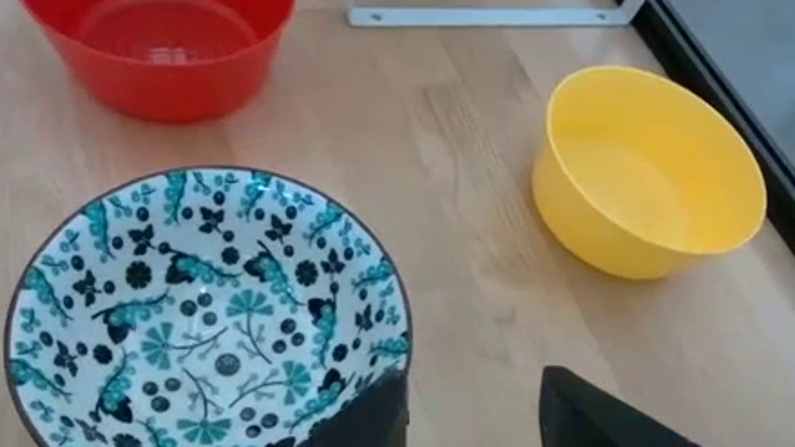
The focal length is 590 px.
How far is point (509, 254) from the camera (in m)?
0.293
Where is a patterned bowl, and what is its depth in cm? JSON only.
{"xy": [207, 339], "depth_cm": 22.5}
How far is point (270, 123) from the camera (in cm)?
29.6
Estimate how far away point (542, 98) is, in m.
0.359
